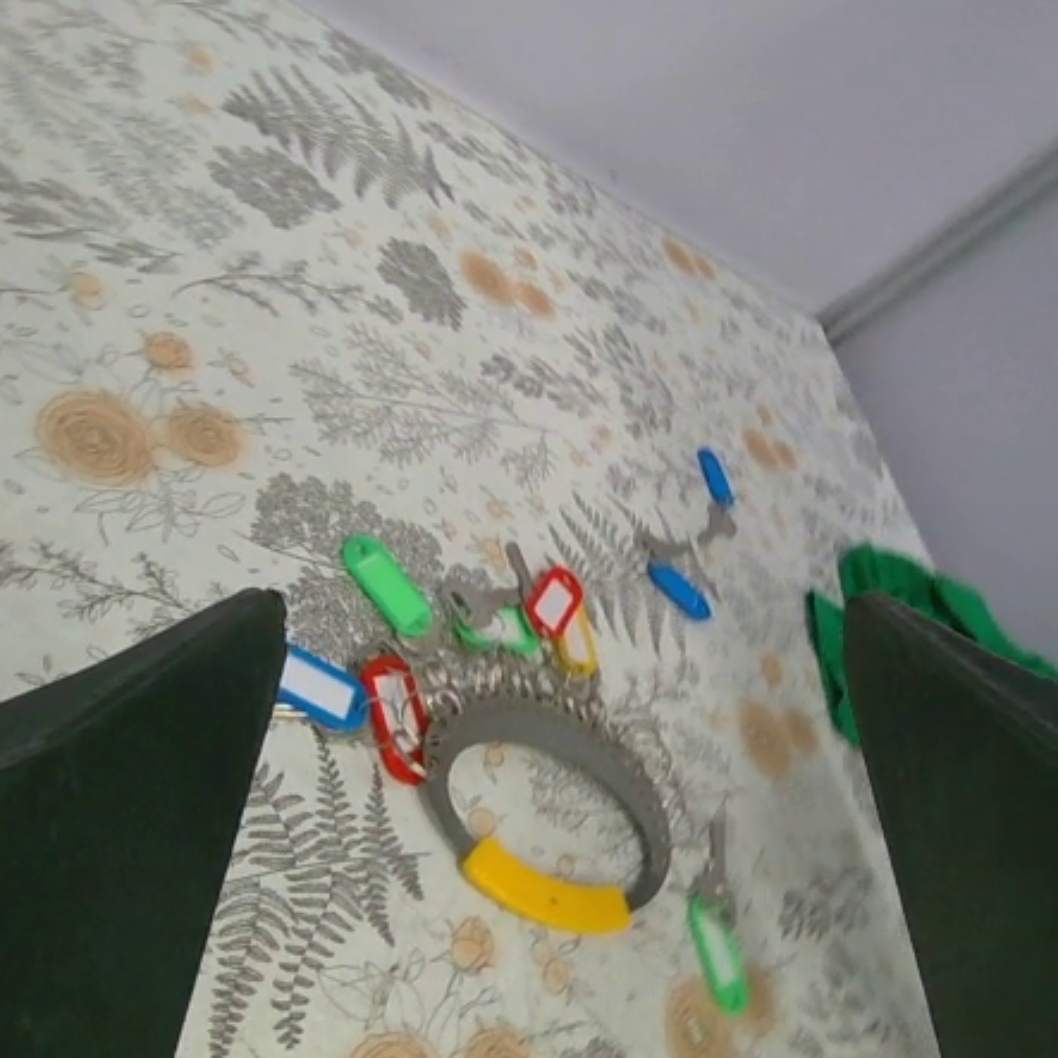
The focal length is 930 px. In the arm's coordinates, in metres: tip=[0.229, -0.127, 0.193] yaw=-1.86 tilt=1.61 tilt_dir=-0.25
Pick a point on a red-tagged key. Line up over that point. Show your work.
Red-tagged key: at (397, 710)
Spot straight below the gripper: (105, 912)
Gap right in the image ≈ 0.078 m
Gap up in the image ≈ 0.091 m
Image right, in the arm's axes = (cos(yaw), sin(yaw)) = (cos(-1.86), sin(-1.86)) = (-0.285, -0.958)
Image up, in the arm's axes = (-sin(yaw), cos(yaw)) = (0.958, -0.285)
Move = gap right × image right + gap up × image up = 0.078 × (-0.285, -0.958) + 0.091 × (0.958, -0.285) = (0.065, -0.101) m
New position = tip + move = (0.229, -0.127) + (0.065, -0.101) = (0.294, -0.228) m
Distance to move = √(0.065² + (-0.101)²) = 0.120 m
Lined up before moving (within 0.02 m)? 0.120 ≥ 0.02, so no
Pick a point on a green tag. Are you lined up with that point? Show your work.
Green tag: at (371, 567)
Spot straight below the gripper: (105, 912)
Gap right in the image ≈ 0.056 m
Gap up in the image ≈ 0.148 m
Image right, in the arm's axes = (cos(yaw), sin(yaw)) = (cos(-1.86), sin(-1.86)) = (-0.285, -0.958)
Image up, in the arm's axes = (-sin(yaw), cos(yaw)) = (0.958, -0.285)
Move = gap right × image right + gap up × image up = 0.056 × (-0.285, -0.958) + 0.148 × (0.958, -0.285) = (0.126, -0.096) m
New position = tip + move = (0.229, -0.127) + (0.126, -0.096) = (0.355, -0.223) m
Distance to move = √(0.126² + (-0.096)²) = 0.158 m
Lined up (within 0.02 m)? 0.158 ≥ 0.02, so no
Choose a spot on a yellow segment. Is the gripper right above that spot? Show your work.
Yellow segment: at (583, 908)
Spot straight below the gripper: (105, 912)
Gap right in the image ≈ 0.172 m
Gap up in the image ≈ 0.040 m
Image right, in the arm's axes = (cos(yaw), sin(yaw)) = (cos(-1.86), sin(-1.86)) = (-0.285, -0.958)
Image up, in the arm's axes = (-sin(yaw), cos(yaw)) = (0.958, -0.285)
Move = gap right × image right + gap up × image up = 0.172 × (-0.285, -0.958) + 0.040 × (0.958, -0.285) = (-0.011, -0.176) m
New position = tip + move = (0.229, -0.127) + (-0.011, -0.176) = (0.218, -0.303) m
Distance to move = √((-0.011)² + (-0.176)²) = 0.176 m
Lined up (within 0.02 m)? 0.176 ≥ 0.02, so no
